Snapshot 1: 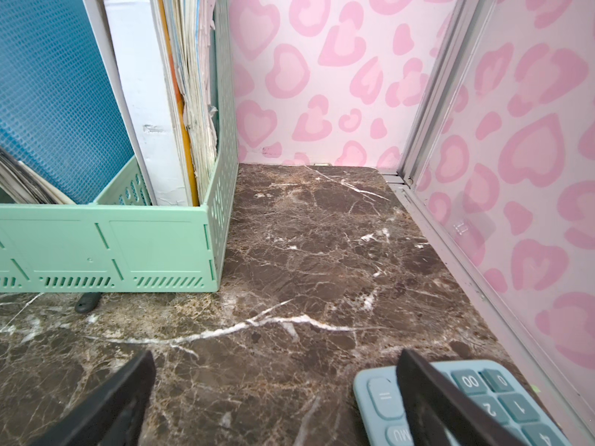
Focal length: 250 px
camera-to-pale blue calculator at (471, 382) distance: 18.7 centimeters.
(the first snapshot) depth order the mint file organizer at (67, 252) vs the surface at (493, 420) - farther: The mint file organizer at (67, 252).
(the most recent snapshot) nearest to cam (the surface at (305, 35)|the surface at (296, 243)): The surface at (296, 243).
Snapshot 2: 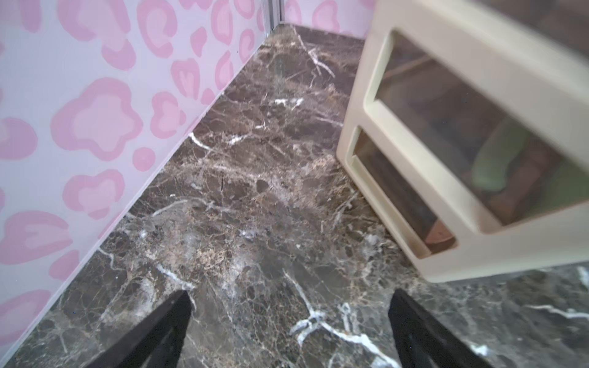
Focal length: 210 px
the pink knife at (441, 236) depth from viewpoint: 16.4 centimeters.
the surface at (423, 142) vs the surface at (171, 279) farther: The surface at (171, 279).
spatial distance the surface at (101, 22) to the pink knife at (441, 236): 37.3 centimeters.
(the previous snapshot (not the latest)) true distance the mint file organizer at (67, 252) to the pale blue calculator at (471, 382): 32.2 centimeters.
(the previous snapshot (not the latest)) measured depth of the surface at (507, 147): 35.2 centimeters.
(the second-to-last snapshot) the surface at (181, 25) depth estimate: 17.2 centimeters.
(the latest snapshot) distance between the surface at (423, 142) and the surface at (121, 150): 33.8 centimeters.
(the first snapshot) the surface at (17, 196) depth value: 16.4 centimeters.
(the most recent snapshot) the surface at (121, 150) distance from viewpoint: 26.9 centimeters.
